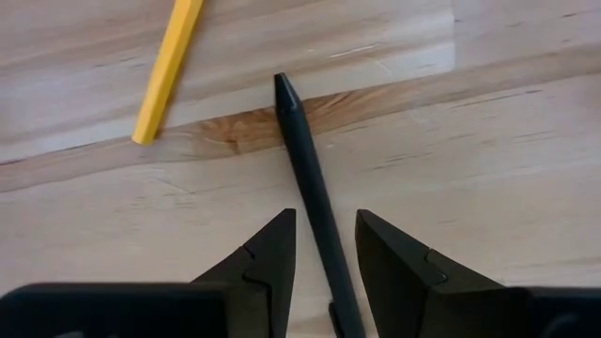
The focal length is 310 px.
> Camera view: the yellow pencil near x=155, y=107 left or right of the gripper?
left
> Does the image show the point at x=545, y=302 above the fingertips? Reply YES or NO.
NO.
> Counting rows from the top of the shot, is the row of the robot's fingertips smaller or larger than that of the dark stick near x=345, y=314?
Smaller.
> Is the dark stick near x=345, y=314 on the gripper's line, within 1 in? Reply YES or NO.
NO.
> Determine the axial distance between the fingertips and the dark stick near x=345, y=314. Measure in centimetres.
1.0
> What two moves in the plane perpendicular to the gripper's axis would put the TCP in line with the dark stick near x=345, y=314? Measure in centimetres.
0.9 to the right and 5.2 down
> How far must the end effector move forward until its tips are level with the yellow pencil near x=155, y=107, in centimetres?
1.0
